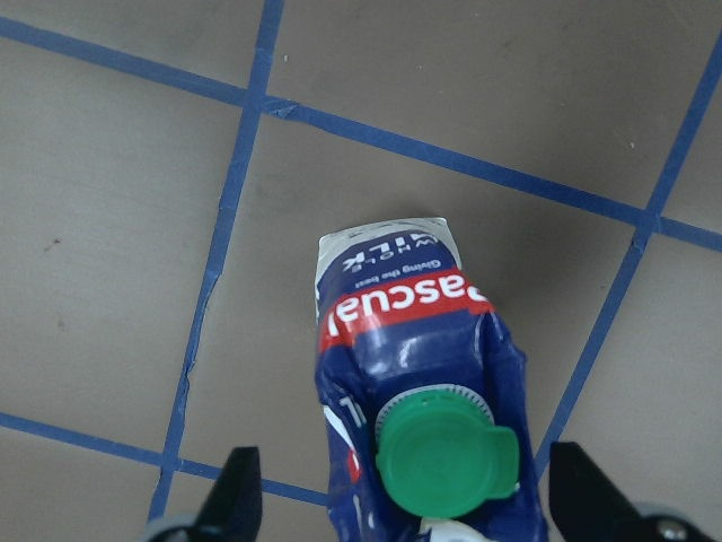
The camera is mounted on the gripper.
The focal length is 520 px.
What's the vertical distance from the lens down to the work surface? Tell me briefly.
The camera is at 29.9 centimeters.

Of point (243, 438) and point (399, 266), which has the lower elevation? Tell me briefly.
Point (243, 438) is lower.

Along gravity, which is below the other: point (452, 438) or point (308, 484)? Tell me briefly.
It's point (308, 484).

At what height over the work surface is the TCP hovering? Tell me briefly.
The drop is 16.1 centimeters.

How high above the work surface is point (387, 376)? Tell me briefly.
It's 17.4 centimeters up.

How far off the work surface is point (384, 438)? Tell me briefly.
It's 18.6 centimeters up.

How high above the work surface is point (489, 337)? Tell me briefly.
Its height is 16.9 centimeters.

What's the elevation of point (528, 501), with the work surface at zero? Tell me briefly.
Its height is 19.0 centimeters.

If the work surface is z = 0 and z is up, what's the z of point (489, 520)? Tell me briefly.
It's 18.8 centimeters up.

